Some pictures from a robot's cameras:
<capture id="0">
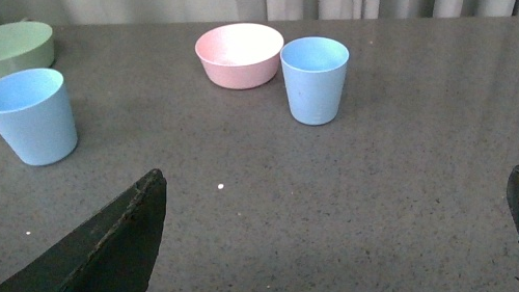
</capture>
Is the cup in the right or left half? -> left
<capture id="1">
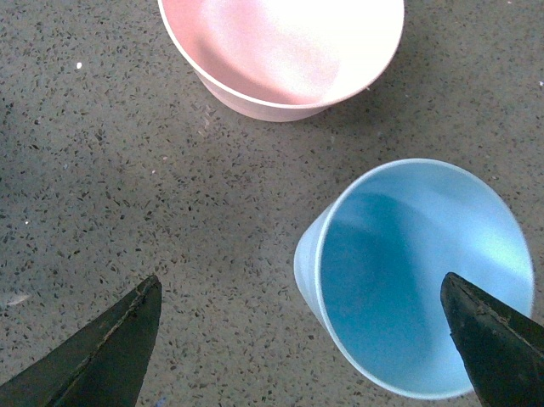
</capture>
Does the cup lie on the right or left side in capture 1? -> right
